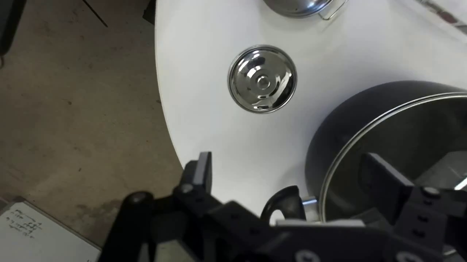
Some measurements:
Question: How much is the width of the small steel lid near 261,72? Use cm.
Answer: The small steel lid near 261,72 has a width of 9.4 centimeters.

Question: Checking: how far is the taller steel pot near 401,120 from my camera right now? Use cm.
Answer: Looking through the camera, the taller steel pot near 401,120 is about 35.0 centimeters away.

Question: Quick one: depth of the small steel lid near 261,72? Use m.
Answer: The small steel lid near 261,72 has a depth from the camera of 0.365 meters.

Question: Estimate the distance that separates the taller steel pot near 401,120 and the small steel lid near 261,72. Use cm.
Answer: A straight line from the taller steel pot near 401,120 to the small steel lid near 261,72 would be 19.3 centimeters long.

